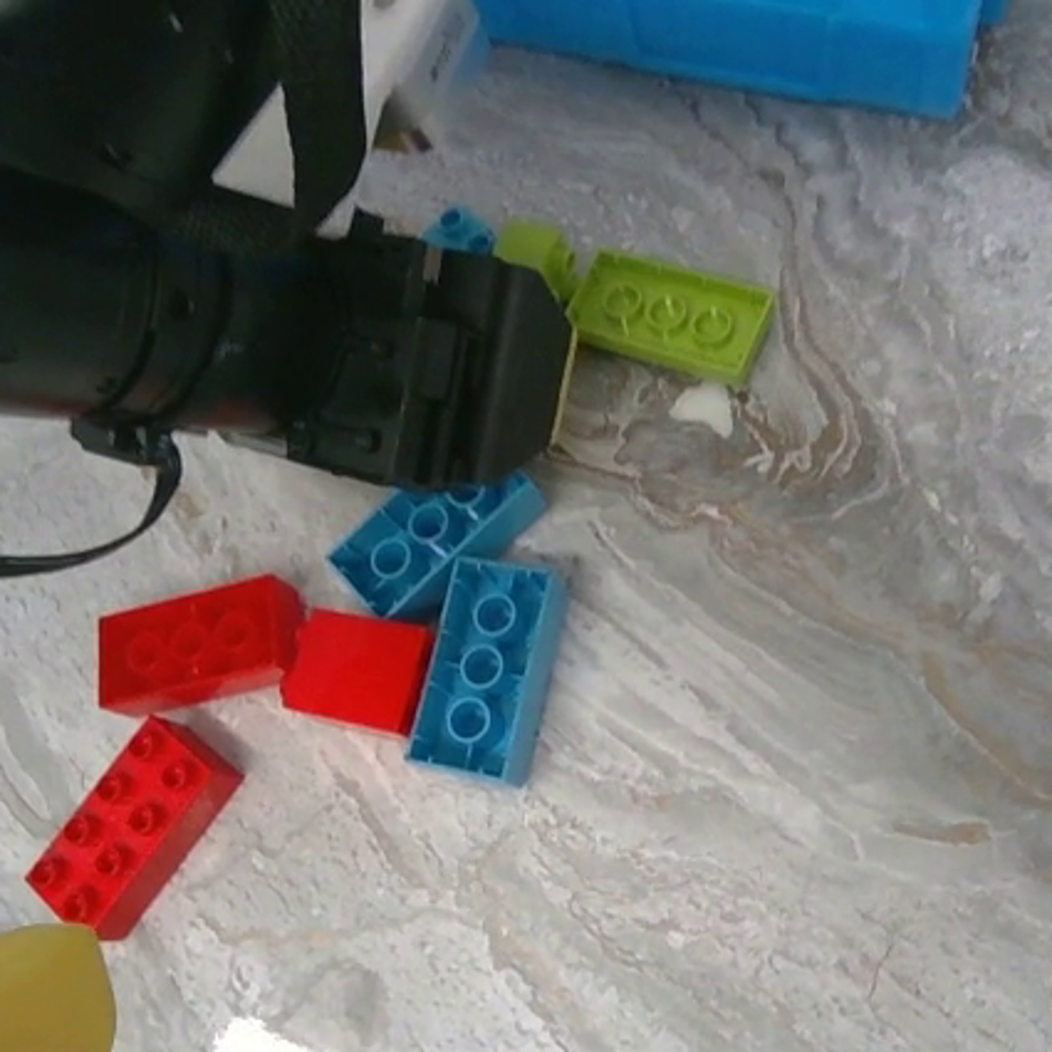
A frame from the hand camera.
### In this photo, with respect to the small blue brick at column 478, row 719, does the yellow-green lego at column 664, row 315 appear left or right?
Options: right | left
right

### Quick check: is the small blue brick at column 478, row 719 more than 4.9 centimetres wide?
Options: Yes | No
No

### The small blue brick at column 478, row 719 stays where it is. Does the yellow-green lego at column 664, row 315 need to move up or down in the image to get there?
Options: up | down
down

